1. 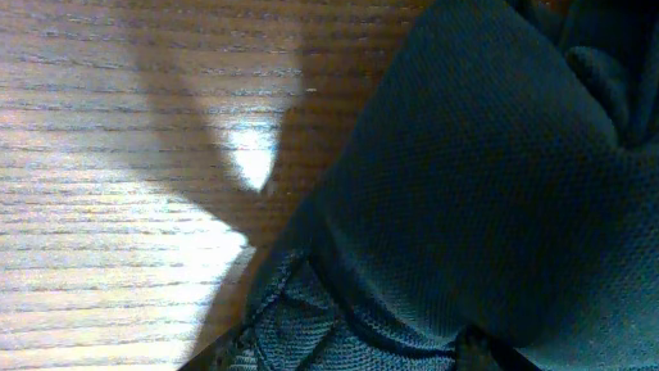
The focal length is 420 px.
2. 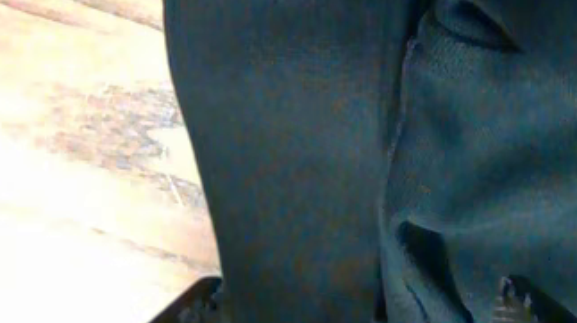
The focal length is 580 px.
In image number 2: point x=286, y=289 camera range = 7.5 inches
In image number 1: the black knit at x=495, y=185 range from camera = 2.8 inches
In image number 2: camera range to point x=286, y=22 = 5.8 inches
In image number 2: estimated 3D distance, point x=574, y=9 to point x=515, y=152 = 1.4 inches
